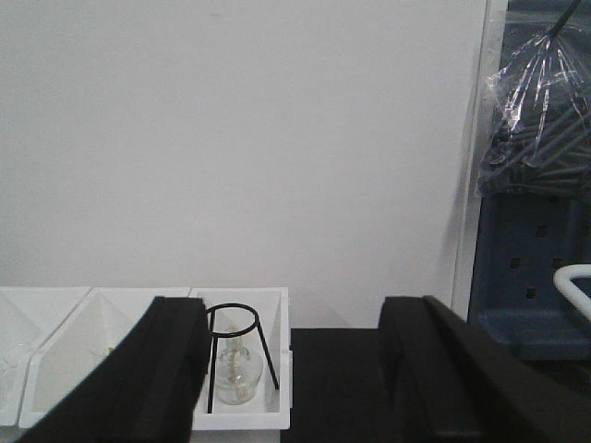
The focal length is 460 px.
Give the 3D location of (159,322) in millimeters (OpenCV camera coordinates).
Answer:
(-31, 26, 106)

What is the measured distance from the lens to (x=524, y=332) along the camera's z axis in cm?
73.1

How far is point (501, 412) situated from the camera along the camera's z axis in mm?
73

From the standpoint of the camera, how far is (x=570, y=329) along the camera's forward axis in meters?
0.740

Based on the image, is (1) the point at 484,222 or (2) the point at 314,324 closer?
(1) the point at 484,222

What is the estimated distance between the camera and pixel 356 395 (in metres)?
0.664

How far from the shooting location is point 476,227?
2.482 ft

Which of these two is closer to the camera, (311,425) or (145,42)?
(311,425)

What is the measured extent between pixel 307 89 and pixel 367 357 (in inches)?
17.33

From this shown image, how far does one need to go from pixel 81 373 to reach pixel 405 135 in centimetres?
59.6

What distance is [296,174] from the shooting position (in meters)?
0.749

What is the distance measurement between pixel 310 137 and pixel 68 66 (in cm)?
38.4

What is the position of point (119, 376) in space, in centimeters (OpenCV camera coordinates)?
(-3.2, 3.1, 8.6)

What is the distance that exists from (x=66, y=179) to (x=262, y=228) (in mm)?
331

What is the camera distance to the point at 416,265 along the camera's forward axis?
2.607ft

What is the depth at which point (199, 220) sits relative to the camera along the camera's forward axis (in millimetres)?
774

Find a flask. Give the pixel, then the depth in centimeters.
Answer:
(235, 378), 62.2 centimeters
